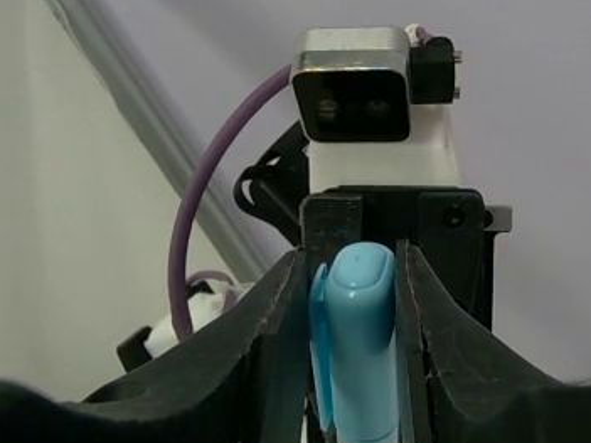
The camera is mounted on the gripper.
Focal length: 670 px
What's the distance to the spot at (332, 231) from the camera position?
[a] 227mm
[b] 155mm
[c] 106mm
a

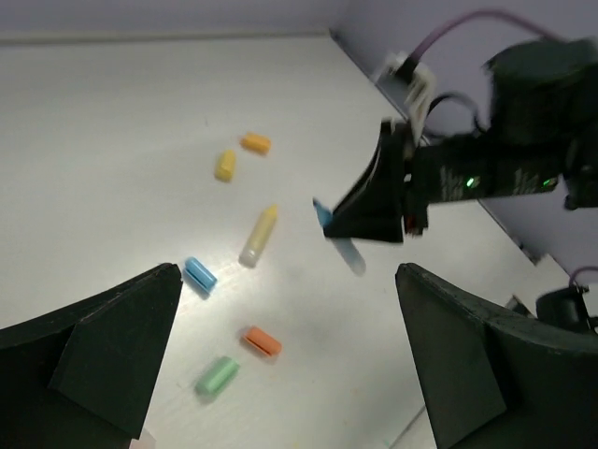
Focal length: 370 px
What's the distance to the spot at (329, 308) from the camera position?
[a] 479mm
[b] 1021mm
a

